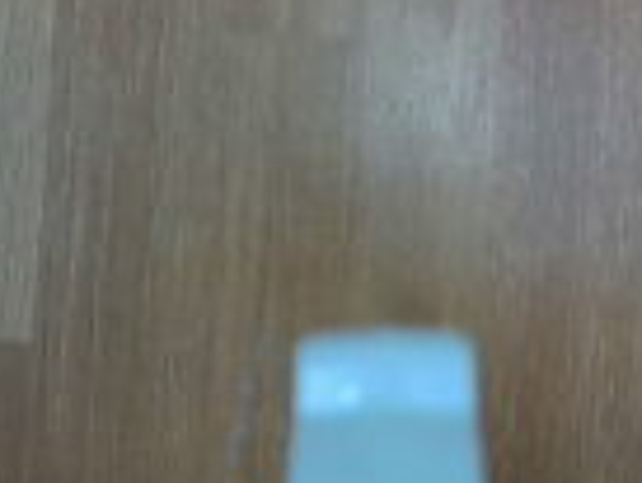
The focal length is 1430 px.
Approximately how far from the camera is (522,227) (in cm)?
26.0

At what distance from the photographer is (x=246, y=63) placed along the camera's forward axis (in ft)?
0.85

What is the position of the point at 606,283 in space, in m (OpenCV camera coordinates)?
(0.051, 0.007, 0.260)

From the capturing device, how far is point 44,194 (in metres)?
0.26

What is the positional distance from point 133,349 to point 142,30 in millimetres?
58

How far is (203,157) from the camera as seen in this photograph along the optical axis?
0.847 feet

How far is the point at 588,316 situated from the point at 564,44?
0.05 metres

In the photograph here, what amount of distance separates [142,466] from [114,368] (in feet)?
0.06

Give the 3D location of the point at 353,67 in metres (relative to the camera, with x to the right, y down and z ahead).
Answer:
(0.006, -0.031, 0.258)

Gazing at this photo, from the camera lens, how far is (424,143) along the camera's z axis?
0.850 feet

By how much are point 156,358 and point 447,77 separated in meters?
0.07

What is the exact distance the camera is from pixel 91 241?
10.16 inches

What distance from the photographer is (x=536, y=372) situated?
0.26 m

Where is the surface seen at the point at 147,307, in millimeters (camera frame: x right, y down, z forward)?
(-31, 12, 258)

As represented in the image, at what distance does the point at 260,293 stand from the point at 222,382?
0.057 ft

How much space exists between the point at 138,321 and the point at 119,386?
12mm

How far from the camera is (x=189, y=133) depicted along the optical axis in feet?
0.85

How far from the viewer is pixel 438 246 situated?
0.26m
